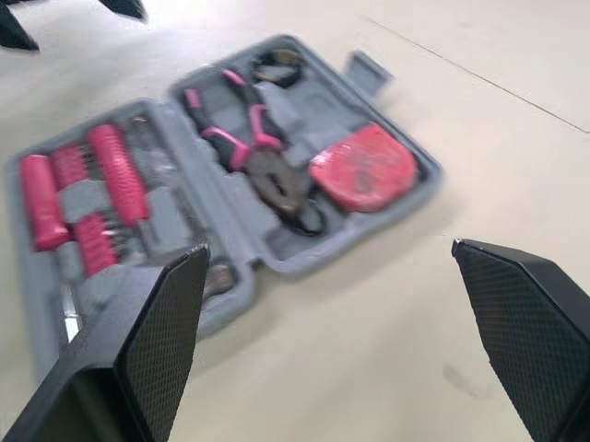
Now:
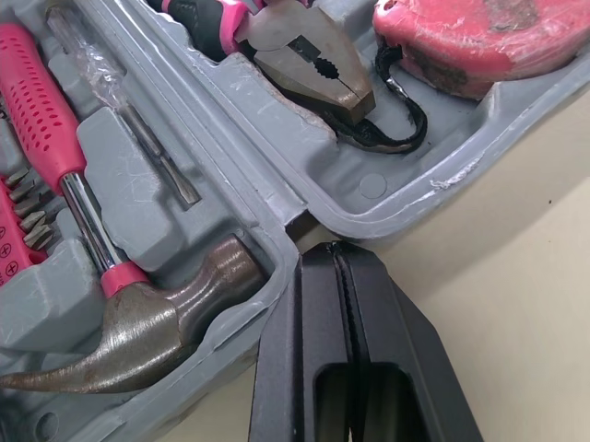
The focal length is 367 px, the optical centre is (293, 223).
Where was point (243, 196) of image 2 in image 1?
[232, 245]
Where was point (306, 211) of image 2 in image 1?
[259, 256]
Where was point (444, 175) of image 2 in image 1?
[322, 250]
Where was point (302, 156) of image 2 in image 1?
[263, 230]
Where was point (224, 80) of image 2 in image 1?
[231, 185]
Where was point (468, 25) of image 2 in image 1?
[344, 185]
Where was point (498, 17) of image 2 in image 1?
[356, 184]
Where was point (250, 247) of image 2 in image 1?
[231, 270]
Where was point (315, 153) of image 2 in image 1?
[270, 230]
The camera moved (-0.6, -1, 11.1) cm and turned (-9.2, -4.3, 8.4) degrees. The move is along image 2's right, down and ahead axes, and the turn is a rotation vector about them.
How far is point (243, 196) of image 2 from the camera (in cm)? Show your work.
In image 1: (232, 245)
Lens distortion: small
Without the rotation = (232, 245) rotated by (9.2, 4.3, -8.4) degrees = (259, 193)
Parallax in x = 259 - 243 = 16 px
Pixels from centre = 259 - 293 = -34 px
Depth = (focal length * move right - pixels from centre * move ahead) / parallax = (367 * (-0.6) - (-34) * 11.1) / 16 = (-220.2 - (-377.4)) / 16 = 157.2 / 16 = 9.8 cm
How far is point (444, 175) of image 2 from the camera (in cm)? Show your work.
In image 1: (322, 250)
Lens distortion: small
Without the rotation = (322, 250) rotated by (9.2, 4.3, -8.4) degrees = (349, 184)
Parallax in x = 349 - 444 = -95 px
Pixels from centre = 349 - 293 = 56 px
Depth = (focal length * move right - pixels from centre * move ahead) / parallax = (367 * (-0.6) - 56 * 11.1) / (-95) = (-220.2 - 621.6) / (-95) = -841.8 / (-95) = 8.9 cm
